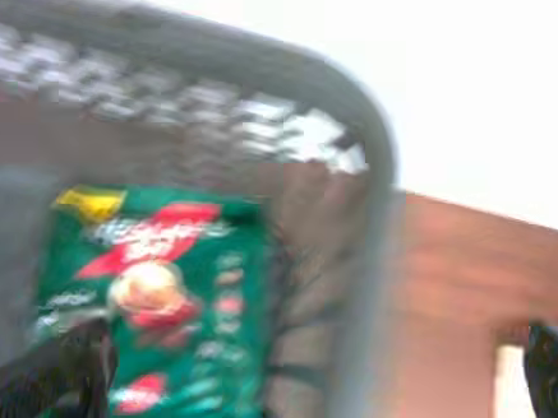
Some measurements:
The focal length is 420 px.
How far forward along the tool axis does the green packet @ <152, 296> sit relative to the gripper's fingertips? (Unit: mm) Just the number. 233
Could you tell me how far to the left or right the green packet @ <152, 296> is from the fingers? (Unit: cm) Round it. left: 16
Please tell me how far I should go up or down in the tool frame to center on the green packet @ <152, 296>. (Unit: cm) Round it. down: 18
